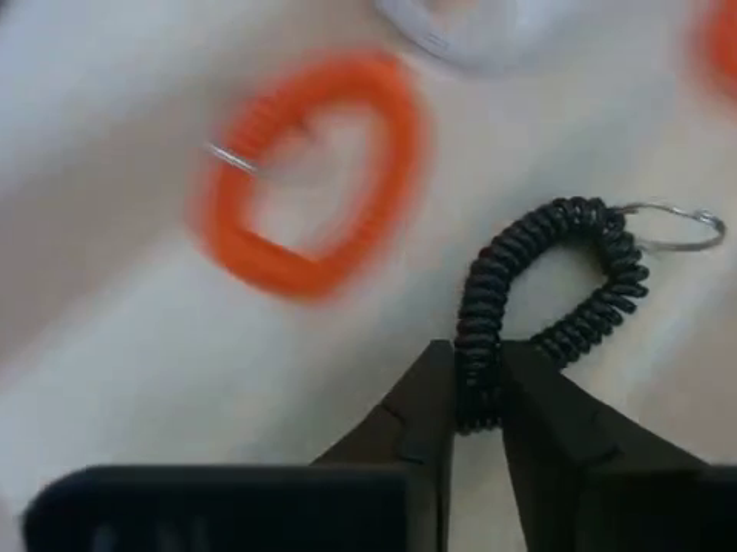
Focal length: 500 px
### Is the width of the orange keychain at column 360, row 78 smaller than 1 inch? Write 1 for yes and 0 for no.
0

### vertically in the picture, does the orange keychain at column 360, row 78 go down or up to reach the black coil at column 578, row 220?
down

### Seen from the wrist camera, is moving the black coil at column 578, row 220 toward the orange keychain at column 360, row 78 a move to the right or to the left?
left

